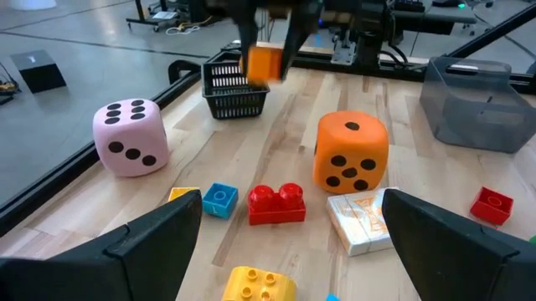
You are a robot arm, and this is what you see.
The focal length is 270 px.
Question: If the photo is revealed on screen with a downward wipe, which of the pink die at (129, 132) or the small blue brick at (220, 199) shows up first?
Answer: The pink die

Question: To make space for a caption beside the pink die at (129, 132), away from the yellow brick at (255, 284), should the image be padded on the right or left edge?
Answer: Left

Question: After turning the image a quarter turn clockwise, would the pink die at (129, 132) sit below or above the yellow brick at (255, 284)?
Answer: Above

